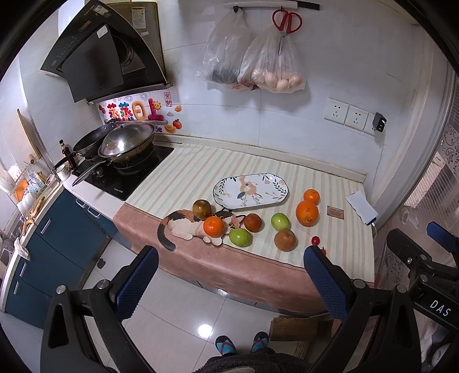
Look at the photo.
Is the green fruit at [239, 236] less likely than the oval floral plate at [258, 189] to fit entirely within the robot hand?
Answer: no
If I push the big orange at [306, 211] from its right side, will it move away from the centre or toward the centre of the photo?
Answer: toward the centre
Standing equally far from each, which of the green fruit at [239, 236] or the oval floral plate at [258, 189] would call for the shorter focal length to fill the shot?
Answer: the oval floral plate
